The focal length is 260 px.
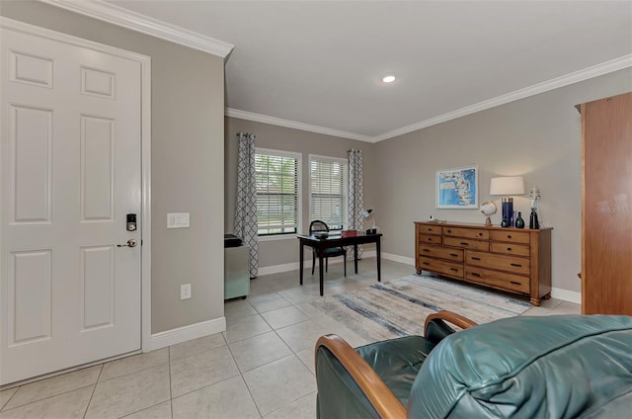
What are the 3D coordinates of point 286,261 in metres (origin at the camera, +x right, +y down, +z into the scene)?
(-0.52, 0.92, 4.60)

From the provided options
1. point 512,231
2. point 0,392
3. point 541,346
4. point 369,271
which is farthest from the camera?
point 369,271

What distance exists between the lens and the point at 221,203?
7.94ft

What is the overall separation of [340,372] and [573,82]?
405cm

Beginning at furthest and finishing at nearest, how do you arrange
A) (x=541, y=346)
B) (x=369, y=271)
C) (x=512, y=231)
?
(x=369, y=271) → (x=512, y=231) → (x=541, y=346)

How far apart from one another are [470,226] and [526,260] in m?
0.71

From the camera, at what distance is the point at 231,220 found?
4.10 m

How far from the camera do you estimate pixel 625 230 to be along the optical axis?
2068mm

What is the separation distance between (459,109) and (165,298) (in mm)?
4563

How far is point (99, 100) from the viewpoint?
189 cm

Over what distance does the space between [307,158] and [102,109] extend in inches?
127

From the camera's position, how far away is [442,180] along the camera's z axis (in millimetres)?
4371

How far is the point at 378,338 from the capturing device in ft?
7.38

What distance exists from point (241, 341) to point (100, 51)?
8.26 ft

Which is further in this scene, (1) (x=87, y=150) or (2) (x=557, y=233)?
(2) (x=557, y=233)

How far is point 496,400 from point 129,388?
210 cm

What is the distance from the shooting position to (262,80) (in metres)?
3.06

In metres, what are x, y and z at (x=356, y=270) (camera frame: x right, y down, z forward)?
(0.69, 1.03, 4.37)

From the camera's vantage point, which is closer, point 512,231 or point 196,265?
point 196,265

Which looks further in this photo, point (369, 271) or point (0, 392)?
point (369, 271)

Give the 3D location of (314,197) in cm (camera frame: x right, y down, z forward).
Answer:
(-3, -24, 498)

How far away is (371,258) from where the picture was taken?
18.0 feet

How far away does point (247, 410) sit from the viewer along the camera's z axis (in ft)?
4.90
